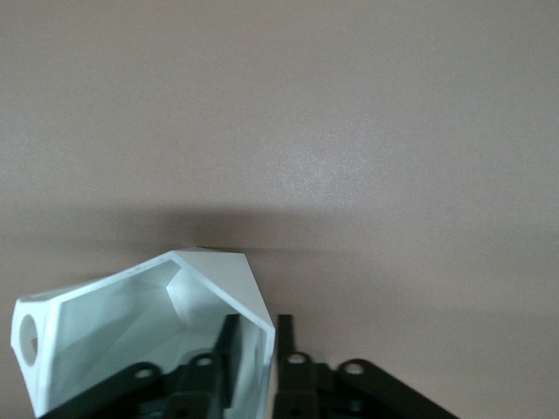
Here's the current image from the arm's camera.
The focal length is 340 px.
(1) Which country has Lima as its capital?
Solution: Peru
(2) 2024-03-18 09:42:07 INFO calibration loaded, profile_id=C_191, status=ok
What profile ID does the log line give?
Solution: C_191
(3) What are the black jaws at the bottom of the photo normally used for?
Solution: They are normally used for gripping and holding objects.
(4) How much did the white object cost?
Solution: I can't tell its price from the photo.
(5) Which lies at the greater depth: the spot near [131, 319] or the point at [512, 317]?
Solution: point at [512, 317]
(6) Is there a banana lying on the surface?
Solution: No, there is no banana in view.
(7) camera to the point at [372, 136] distance pls
(Unit: inches) Digits only.
Solution: 7.6
